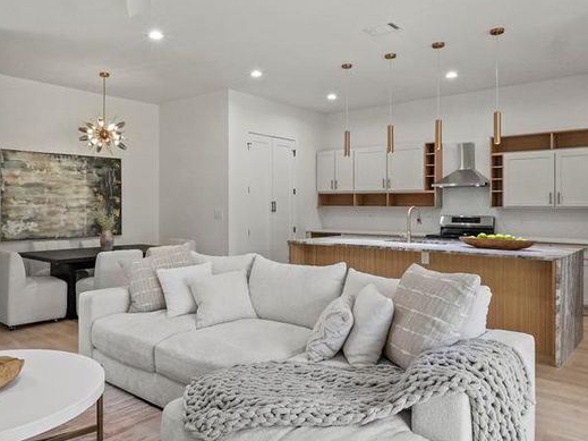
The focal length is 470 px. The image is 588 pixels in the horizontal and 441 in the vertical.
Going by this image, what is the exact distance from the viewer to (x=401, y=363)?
2361 mm

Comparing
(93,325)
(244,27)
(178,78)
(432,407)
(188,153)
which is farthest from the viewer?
(188,153)

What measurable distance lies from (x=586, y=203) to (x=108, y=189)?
20.2 ft

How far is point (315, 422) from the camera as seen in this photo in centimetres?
182

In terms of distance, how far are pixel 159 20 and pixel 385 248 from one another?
119 inches

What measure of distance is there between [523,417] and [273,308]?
163 centimetres

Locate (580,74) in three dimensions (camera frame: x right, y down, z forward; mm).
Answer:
(3479, -1801, 6075)

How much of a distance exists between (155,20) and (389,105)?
4.58 metres

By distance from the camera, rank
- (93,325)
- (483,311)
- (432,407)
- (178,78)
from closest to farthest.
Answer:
(432,407) → (483,311) → (93,325) → (178,78)

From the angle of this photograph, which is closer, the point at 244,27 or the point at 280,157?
the point at 244,27

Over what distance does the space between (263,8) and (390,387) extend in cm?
299

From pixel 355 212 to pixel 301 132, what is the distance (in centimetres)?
162

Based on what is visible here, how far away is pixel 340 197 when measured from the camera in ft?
26.8

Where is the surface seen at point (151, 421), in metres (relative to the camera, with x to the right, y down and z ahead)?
(-0.85, 1.19, 2.80)

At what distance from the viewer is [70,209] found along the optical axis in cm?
618

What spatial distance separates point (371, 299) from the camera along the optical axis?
2.61 meters

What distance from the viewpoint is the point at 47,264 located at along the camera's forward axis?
5.58m

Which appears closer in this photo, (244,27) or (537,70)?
(244,27)

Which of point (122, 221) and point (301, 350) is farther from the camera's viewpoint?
point (122, 221)

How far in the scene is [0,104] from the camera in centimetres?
550

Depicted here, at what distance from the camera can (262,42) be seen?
457 centimetres

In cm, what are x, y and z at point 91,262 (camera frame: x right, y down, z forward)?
(-230, 47, 519)

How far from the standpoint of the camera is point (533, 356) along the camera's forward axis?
2.47 meters
